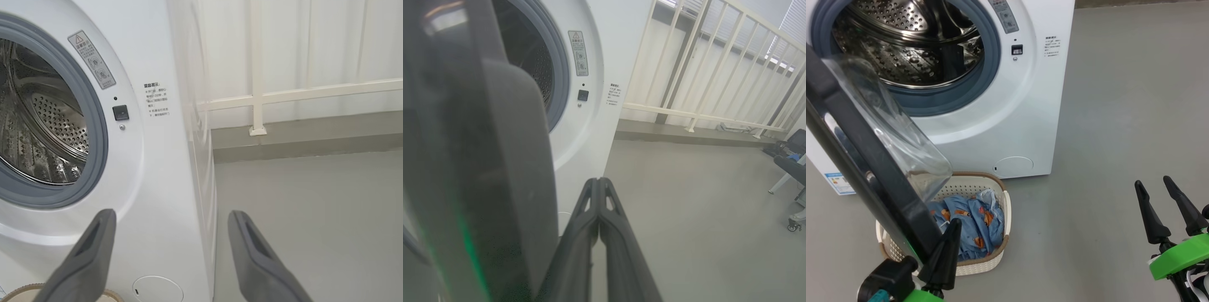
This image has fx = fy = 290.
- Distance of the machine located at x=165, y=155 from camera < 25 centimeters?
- no
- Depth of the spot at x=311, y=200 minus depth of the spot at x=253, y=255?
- 90.7 centimeters
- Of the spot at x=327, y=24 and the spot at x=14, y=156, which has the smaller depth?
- the spot at x=14, y=156
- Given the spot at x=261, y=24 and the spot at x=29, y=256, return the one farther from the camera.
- the spot at x=261, y=24
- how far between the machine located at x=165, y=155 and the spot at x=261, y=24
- 103.5 centimeters
